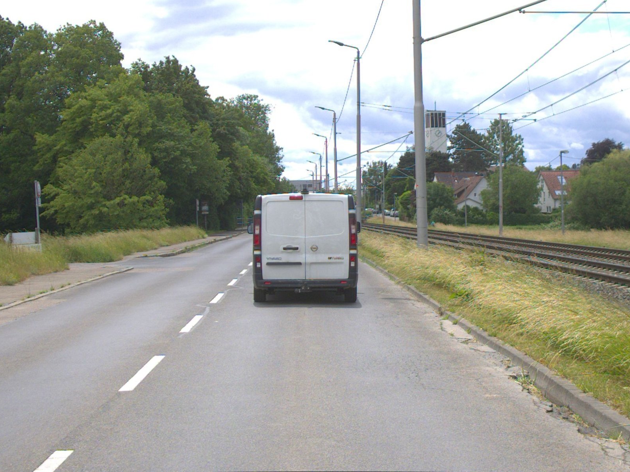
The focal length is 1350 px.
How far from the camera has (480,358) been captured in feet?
49.1

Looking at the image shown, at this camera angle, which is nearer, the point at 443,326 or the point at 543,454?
the point at 543,454

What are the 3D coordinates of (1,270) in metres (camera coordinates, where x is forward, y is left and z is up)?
(32.08, 7.44, -0.82)

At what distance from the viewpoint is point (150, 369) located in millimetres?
13669

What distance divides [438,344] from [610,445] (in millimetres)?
7349

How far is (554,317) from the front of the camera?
499 inches

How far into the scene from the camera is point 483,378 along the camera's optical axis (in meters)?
13.1

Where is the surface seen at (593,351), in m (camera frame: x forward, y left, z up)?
(12.74, -2.63, -1.09)

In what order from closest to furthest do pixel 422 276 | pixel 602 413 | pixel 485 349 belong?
1. pixel 602 413
2. pixel 485 349
3. pixel 422 276

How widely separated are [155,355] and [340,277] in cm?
786

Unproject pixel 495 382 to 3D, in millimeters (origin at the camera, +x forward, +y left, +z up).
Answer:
(12658, -1690, -1370)

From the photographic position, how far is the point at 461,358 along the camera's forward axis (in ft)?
49.0

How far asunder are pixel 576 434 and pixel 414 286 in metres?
19.0

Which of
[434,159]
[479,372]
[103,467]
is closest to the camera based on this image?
[103,467]

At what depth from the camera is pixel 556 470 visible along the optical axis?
27.5ft

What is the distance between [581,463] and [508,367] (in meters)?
5.32

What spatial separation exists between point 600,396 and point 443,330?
7.66 metres

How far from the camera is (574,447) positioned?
9.19 m

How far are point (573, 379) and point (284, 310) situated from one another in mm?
10645

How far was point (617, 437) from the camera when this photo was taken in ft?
31.2

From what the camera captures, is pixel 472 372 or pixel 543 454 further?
pixel 472 372

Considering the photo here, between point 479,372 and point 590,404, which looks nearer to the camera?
point 590,404

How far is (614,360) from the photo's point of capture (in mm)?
11678
